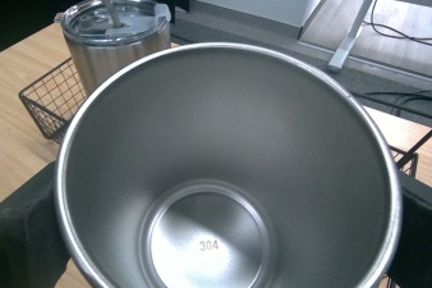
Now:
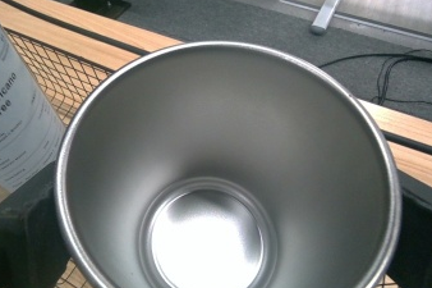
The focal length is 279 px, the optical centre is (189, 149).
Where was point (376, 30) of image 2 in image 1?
[388, 71]
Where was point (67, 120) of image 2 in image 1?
hidden
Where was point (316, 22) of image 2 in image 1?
[332, 62]
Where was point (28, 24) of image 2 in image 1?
hidden
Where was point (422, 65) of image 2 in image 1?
out of view
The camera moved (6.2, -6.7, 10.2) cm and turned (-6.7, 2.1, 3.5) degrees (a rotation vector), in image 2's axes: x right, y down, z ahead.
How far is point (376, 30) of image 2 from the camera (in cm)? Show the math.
Match in image 1: (388, 71)
Lens distortion: small
Corrected for the turn = (388, 71) rotated by (6.7, -2.1, -3.5) degrees = (375, 25)
Parallax in y = 25 - 30 = -5 px, too small to triangulate
Depth: about 134.9 cm
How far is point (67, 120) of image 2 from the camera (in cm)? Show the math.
Match in image 1: hidden, so can't triangulate
Depth: about 28.3 cm
